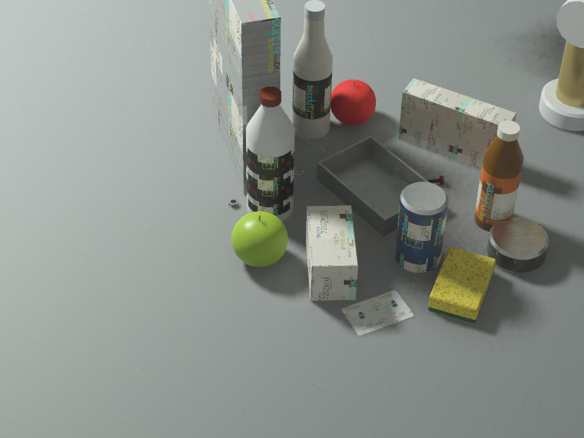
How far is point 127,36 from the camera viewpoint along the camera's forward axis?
2.175 metres

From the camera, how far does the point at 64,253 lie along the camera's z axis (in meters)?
1.795

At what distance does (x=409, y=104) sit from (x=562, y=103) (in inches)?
10.31

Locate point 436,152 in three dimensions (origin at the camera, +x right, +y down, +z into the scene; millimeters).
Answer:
(226, -103, 1964)

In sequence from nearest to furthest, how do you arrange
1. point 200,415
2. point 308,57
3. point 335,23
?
point 200,415 < point 308,57 < point 335,23

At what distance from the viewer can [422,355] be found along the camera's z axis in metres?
1.670

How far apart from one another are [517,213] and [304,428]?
510mm

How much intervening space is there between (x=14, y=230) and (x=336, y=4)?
2.492 ft

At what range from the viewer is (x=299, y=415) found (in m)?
1.596

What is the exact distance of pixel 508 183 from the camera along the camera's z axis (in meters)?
1.773

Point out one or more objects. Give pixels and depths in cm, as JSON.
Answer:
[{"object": "can", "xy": [517, 244], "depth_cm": 177.3}, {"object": "tray", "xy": [369, 182], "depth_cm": 191.0}]

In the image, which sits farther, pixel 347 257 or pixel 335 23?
pixel 335 23

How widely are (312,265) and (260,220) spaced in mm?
109

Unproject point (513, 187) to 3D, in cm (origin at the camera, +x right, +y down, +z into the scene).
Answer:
(31.5, -4.4, 178.5)

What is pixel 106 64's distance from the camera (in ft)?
6.942

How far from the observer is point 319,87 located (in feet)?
6.288

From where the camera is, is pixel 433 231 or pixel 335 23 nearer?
pixel 433 231

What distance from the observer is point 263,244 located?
173.2cm
